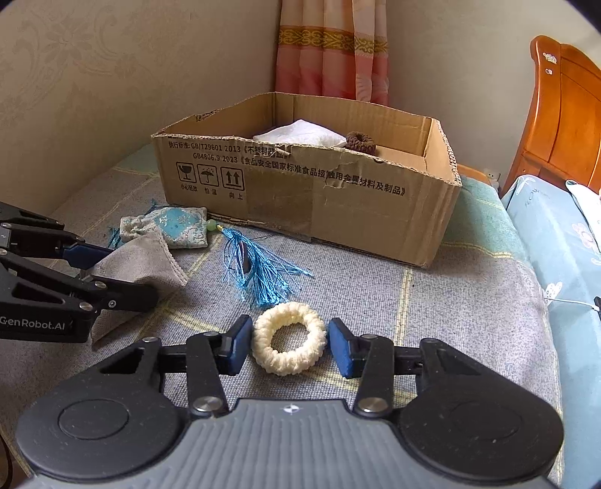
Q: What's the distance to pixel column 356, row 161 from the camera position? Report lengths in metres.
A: ~0.165 m.
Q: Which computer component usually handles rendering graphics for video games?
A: The graphics card (GPU)
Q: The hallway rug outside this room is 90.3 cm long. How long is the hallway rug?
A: 90.3 cm
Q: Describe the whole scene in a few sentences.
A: A black gripper with blue fingertips is positioned around a cream-coloured ring, while another gripper on the left holds a grey cloth. Behind them are a small patterned pouch with a blue tassel and an open cardboard box with a few items inside. A pink curtain and a wooden headboard are visible in the background.
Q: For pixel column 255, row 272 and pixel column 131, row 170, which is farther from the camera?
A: Pixel column 131, row 170.
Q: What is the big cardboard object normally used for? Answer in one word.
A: Storage
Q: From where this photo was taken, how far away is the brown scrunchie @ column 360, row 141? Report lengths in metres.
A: ~0.321 m.
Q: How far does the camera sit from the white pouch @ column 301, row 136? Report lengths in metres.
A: ~0.320 m.
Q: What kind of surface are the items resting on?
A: They are resting on a surface covered with a grey cloth that has pale yellow lines.
